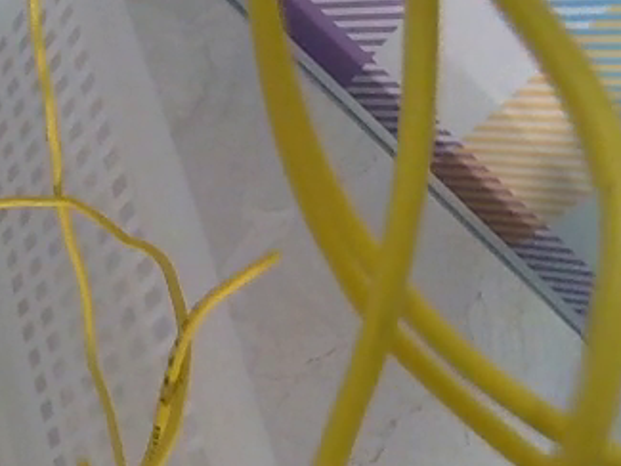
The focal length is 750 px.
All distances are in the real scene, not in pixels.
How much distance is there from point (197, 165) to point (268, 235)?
0.052m

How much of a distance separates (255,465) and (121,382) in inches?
2.27

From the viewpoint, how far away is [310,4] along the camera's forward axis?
1.823 ft

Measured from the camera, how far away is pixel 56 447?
261 millimetres

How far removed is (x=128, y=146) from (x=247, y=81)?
21.4 centimetres

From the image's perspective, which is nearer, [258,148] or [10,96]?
[10,96]

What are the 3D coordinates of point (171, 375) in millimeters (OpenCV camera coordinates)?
(-41, 42, 214)

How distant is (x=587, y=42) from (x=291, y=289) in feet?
0.832

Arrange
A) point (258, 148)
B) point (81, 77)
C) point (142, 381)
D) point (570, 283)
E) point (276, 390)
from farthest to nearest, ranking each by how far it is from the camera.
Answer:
point (570, 283) → point (258, 148) → point (276, 390) → point (81, 77) → point (142, 381)

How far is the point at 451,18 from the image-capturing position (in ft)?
1.701

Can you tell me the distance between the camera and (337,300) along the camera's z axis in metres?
0.397

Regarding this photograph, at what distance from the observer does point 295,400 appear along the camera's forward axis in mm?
350

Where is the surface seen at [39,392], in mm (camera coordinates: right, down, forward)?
(-102, 60, 270)

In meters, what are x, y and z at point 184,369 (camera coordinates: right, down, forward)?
(-0.037, 0.040, 0.213)

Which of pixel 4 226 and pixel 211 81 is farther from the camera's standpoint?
pixel 211 81

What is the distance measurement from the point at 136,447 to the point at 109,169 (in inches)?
3.66

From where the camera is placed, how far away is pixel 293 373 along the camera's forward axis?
1.172 feet

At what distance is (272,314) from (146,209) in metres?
0.145

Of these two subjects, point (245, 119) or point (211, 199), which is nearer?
point (211, 199)

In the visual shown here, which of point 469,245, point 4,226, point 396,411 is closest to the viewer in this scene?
point 4,226

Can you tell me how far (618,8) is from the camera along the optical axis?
1.556 feet

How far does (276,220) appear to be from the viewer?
403 millimetres

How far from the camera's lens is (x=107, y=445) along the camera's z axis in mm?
241
